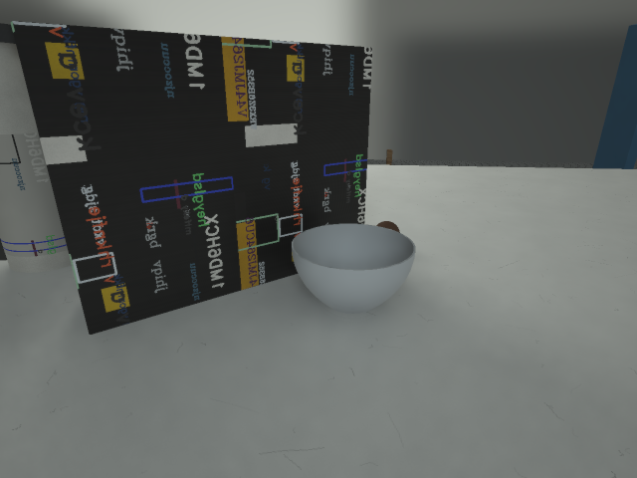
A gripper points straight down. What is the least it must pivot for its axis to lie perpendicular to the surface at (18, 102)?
Roughly 62°
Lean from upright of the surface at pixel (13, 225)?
Roughly 0°
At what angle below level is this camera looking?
Roughly 21°
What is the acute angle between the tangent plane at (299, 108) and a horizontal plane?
Roughly 90°
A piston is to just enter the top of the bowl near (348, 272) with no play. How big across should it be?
Roughly 3in
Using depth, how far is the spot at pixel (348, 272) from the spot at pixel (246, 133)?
Roughly 5in
